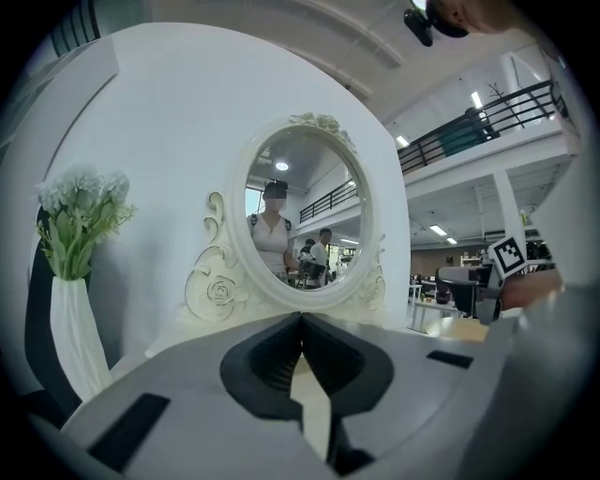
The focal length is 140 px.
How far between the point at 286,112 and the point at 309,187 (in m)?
0.310

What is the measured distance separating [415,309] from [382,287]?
2.833 metres

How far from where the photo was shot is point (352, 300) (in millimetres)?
450

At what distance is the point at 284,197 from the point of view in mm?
440

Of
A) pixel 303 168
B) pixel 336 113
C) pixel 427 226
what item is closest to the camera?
pixel 303 168

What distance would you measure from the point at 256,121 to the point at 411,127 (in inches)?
209.95

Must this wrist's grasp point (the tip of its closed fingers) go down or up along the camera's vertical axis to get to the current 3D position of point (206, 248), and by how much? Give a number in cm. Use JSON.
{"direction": "up", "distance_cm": 3.5}

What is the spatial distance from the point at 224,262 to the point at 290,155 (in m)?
0.414

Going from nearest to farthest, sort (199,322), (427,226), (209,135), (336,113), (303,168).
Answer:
(199,322), (209,135), (303,168), (336,113), (427,226)

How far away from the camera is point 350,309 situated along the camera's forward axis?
17.51 inches

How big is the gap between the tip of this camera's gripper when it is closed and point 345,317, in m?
0.412

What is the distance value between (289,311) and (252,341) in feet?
1.054

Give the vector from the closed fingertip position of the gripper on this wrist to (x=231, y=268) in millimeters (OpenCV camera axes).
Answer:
(-171, 11, 199)

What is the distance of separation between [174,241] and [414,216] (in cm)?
518.7

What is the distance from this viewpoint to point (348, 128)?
57.2 centimetres

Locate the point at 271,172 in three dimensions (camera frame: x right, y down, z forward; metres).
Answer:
(-0.093, -0.218, 0.422)

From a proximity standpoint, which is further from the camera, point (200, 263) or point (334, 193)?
point (334, 193)

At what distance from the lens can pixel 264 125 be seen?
37.8 centimetres

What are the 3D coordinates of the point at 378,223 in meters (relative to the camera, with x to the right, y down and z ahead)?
(0.315, -0.071, 0.530)

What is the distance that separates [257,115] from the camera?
377 millimetres

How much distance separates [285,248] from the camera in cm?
41.9

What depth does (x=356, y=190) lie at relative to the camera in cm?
56.5

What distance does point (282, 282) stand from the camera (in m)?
0.352

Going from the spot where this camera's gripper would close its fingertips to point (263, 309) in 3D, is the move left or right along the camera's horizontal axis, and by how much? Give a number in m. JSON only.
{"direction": "left", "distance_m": 0.101}

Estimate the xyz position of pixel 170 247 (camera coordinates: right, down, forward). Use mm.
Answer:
(-306, 14, 263)

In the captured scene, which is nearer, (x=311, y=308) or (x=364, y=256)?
(x=311, y=308)

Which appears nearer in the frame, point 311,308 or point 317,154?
point 311,308
